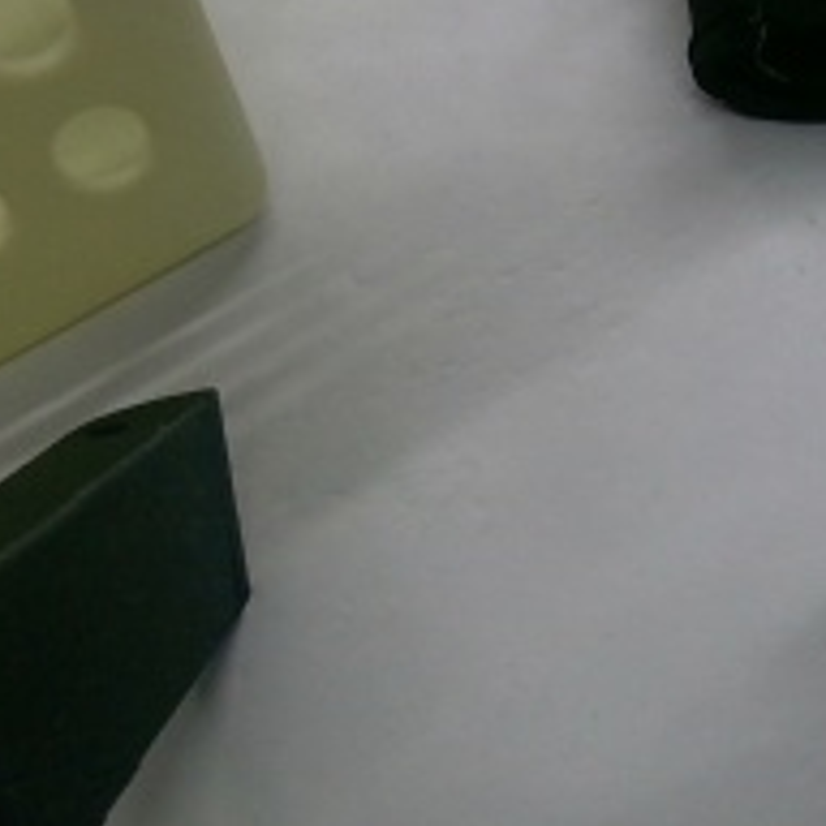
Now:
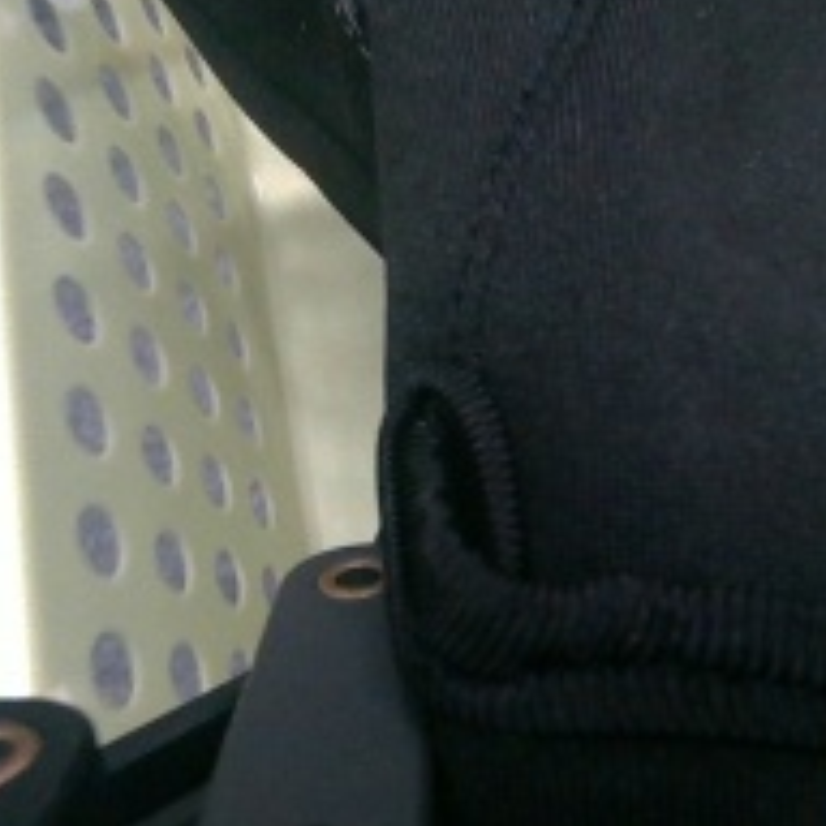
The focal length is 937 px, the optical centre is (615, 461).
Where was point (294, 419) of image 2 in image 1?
out of view
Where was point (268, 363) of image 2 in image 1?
out of view
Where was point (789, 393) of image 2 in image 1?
moved
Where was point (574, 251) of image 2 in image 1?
out of view
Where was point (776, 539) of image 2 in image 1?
moved
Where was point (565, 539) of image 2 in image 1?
moved
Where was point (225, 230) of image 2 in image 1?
out of view
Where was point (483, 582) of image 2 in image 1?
moved
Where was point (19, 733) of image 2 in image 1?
on the gripper
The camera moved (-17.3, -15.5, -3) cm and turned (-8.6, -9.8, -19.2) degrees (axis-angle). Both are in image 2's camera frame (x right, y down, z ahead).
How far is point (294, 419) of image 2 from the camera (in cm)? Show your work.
Same point in image 1: out of view, so can't triangulate
Estimated depth ≈ 17.7 cm
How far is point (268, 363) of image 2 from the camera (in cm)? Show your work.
Same point in image 1: out of view, so can't triangulate
Estimated depth ≈ 17.5 cm
